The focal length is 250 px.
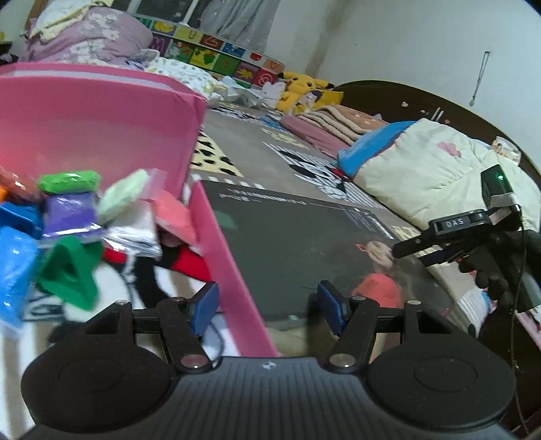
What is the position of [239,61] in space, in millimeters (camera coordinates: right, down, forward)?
(-202, -1159, 1516)

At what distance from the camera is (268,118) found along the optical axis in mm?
1243

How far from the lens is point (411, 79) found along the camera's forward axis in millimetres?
1162

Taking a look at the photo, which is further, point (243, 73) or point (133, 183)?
point (243, 73)

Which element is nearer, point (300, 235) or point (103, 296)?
point (103, 296)

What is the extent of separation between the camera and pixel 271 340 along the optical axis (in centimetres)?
11.8

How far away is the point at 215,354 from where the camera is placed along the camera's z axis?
129 millimetres

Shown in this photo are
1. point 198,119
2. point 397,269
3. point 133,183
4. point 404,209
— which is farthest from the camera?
point 404,209

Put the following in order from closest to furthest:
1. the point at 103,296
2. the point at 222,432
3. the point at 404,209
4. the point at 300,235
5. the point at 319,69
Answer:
1. the point at 222,432
2. the point at 103,296
3. the point at 300,235
4. the point at 404,209
5. the point at 319,69

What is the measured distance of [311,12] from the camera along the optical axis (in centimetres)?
146.9

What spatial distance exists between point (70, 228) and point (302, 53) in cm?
214.5

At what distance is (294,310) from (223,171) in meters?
0.269

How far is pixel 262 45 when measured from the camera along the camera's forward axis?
1516mm

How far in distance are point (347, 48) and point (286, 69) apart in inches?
20.72

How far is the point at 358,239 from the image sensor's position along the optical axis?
270 mm

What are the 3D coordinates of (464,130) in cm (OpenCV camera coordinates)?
(95.0, -46.1, 88.9)

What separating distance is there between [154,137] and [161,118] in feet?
0.055

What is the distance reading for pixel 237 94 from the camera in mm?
1302

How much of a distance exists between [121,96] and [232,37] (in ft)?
5.555

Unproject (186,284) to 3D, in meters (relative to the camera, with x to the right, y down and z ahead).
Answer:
(-0.056, 0.040, 0.163)

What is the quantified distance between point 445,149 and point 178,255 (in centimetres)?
78.6

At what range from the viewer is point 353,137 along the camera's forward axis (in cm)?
91.6

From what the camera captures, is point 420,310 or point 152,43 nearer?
point 420,310
